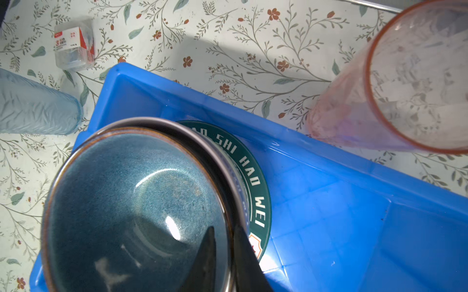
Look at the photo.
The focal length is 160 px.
[request] Across the image, toward the green lettered plate at (252, 181), which way does the grey-blue bowl at (131, 197) need to go? Left or right?
a) left
b) right
[reply] b
[request] Does the blue tumbler at (38, 105) need moving right or left to be centred horizontally in the frame?
a) left
b) right
[reply] b
[request] Should the gripper move to the right or to the left in order to pull away from the red label at (73, 43)?
a) right
b) left
[reply] a
[request] Going by the picture alone, is the red label at (73, 43) up or down from the green lettered plate at (252, 181)? Select one.
a) up
b) down
[reply] a
[request] Would getting the red label at (73, 43) to the grey-blue bowl at (131, 197) involve moving it closer to the camera or farther from the camera?
a) farther
b) closer
[reply] b
